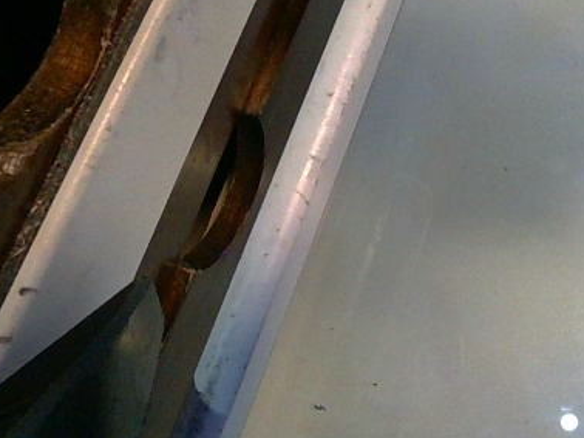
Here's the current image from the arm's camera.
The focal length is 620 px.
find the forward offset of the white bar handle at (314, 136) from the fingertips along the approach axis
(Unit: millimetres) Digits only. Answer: 11
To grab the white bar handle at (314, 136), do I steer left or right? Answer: left
